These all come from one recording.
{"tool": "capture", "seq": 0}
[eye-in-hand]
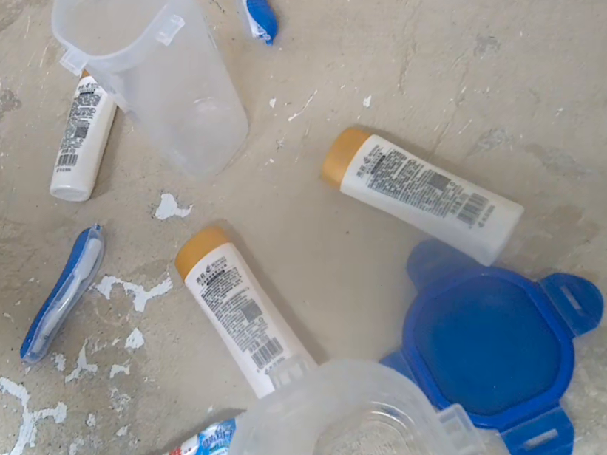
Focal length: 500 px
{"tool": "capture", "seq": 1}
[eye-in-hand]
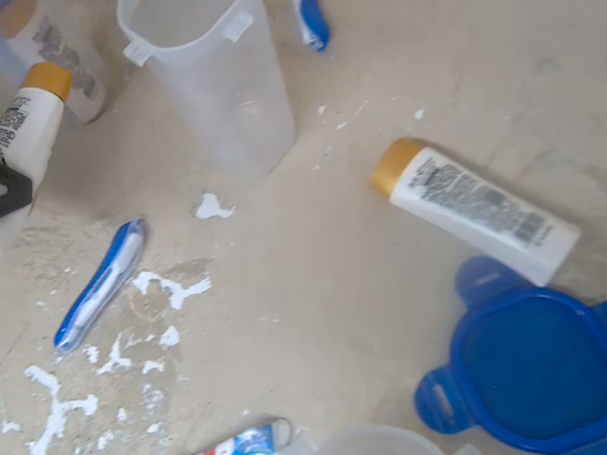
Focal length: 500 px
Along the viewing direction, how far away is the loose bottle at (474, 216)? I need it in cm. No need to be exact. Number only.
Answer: 31
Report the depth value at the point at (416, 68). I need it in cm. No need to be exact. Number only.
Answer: 40
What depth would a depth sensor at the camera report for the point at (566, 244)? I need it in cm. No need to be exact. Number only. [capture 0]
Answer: 32
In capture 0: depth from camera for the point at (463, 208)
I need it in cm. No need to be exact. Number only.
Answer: 31
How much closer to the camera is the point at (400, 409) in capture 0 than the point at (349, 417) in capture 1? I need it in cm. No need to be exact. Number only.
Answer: 13
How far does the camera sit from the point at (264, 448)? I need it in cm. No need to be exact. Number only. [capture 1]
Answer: 29
